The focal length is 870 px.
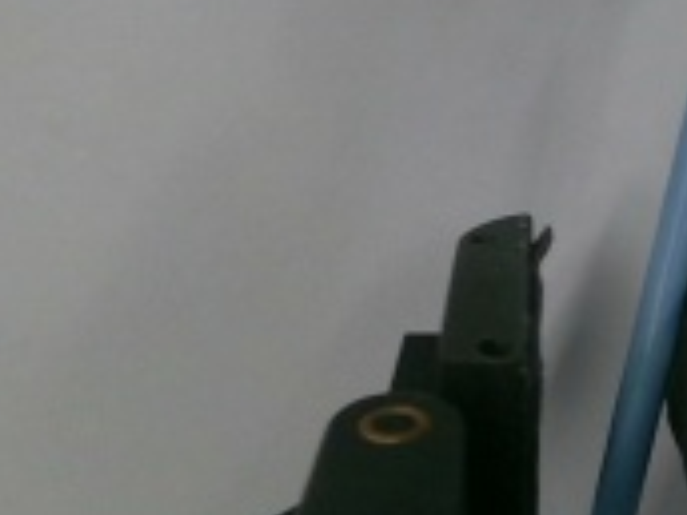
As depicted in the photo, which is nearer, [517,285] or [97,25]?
[517,285]

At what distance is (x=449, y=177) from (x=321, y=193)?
2.1cm

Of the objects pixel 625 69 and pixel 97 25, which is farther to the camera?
pixel 97 25

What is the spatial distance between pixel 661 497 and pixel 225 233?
77 mm

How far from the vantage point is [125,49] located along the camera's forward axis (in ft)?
0.527

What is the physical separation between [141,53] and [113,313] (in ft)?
0.150

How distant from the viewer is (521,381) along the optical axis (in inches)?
2.83

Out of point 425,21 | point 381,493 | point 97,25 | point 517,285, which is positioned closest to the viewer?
point 381,493

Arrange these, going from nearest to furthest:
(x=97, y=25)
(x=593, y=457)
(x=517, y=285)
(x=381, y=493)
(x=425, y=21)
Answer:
1. (x=381, y=493)
2. (x=517, y=285)
3. (x=593, y=457)
4. (x=425, y=21)
5. (x=97, y=25)

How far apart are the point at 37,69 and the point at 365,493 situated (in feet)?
0.424

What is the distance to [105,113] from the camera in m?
0.159

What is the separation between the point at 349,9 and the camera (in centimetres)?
14.4

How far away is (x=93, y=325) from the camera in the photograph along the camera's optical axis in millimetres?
150

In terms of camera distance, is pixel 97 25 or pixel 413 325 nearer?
pixel 413 325

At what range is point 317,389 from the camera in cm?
13.1

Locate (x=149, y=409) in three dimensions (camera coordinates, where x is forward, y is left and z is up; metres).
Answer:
(0.142, 0.029, -0.023)

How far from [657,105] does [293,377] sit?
0.219 ft

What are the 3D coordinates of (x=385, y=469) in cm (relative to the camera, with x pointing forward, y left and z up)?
(6.4, -0.3, -1.5)

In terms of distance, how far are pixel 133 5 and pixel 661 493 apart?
0.397 ft

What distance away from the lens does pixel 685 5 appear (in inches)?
4.73

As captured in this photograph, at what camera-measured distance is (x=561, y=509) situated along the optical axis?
0.360 ft

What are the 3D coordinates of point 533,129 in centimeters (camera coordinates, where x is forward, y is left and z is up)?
(12.6, -2.8, 1.9)

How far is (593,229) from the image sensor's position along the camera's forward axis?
119 mm
